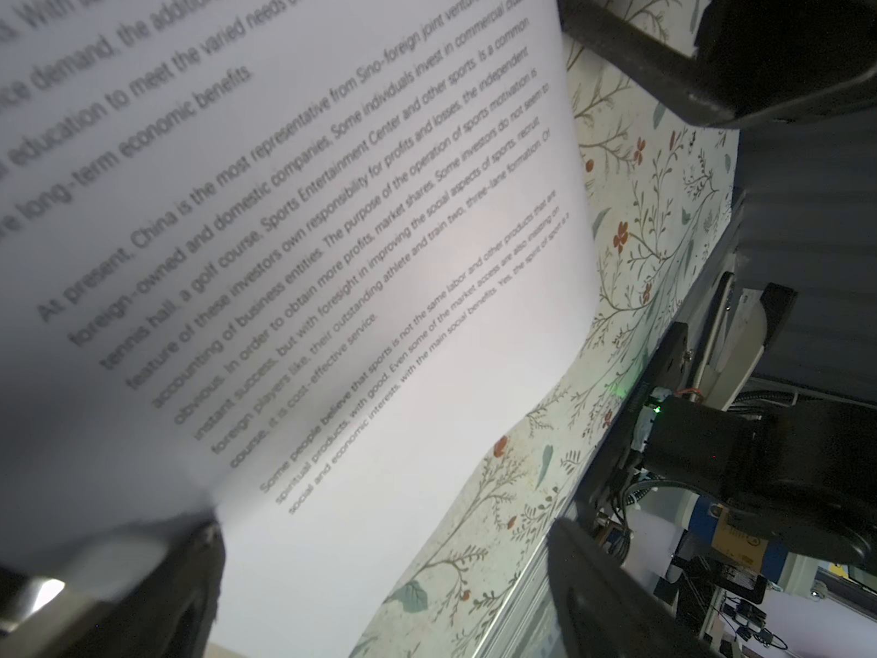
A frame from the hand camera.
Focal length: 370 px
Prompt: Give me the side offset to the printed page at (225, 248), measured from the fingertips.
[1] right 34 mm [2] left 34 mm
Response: 2

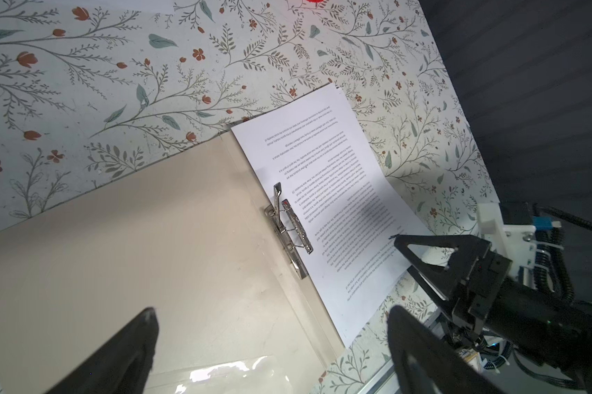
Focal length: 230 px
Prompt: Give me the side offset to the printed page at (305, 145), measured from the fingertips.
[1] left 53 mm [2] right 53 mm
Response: 2

